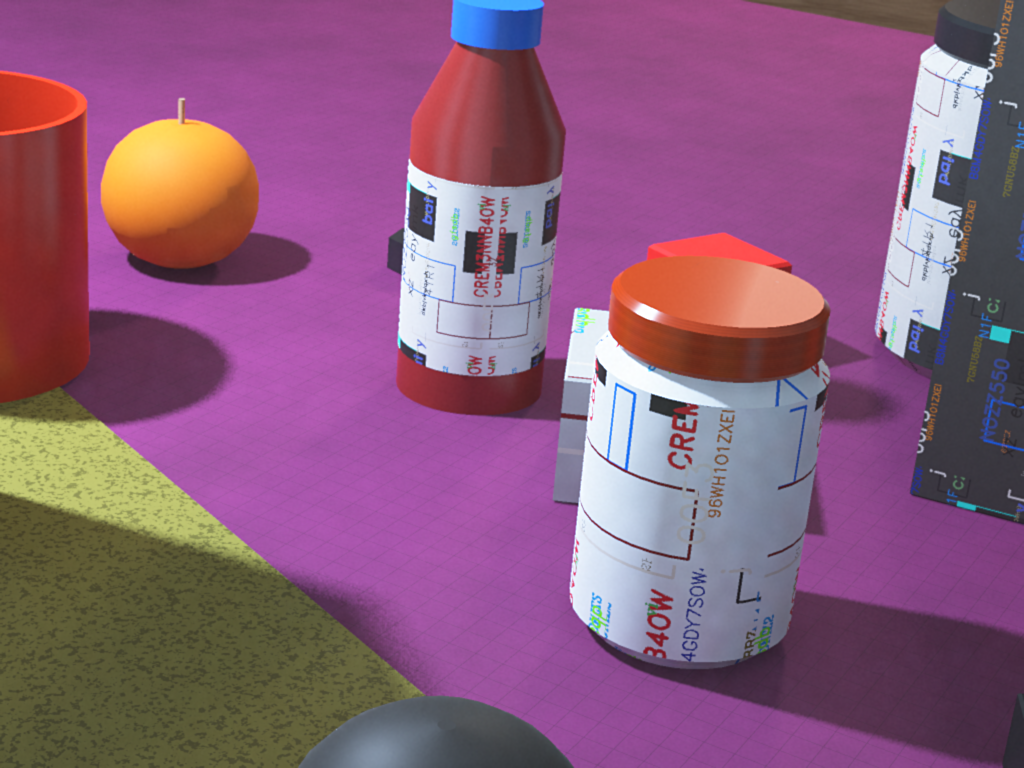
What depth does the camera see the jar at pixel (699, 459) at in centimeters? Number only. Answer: 46.6
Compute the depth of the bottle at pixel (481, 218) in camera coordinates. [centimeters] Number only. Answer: 61.2
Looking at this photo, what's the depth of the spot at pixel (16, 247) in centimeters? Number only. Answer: 59.7
